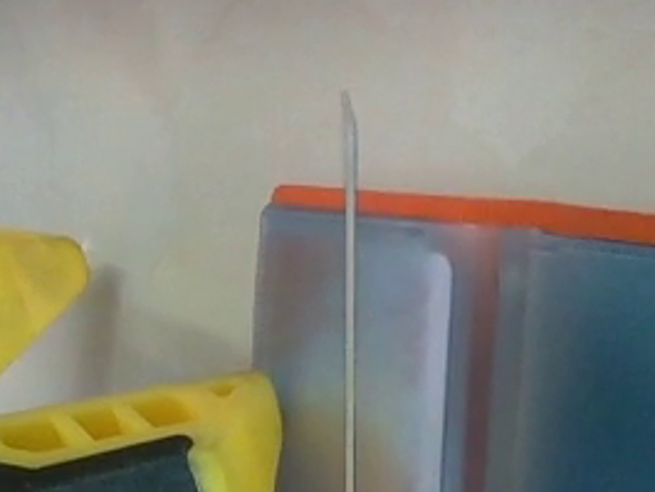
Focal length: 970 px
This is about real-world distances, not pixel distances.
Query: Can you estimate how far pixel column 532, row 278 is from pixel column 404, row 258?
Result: roughly 3.0 cm
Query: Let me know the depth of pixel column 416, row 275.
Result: roughly 17.8 cm
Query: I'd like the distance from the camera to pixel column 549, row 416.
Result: roughly 15.3 cm
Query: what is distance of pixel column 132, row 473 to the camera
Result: roughly 14.9 cm
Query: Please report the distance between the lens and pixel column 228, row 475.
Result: roughly 16.2 cm
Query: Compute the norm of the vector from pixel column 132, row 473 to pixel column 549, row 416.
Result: roughly 6.6 cm
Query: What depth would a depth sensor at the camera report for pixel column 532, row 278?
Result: roughly 15.7 cm
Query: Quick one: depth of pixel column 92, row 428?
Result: roughly 16.6 cm
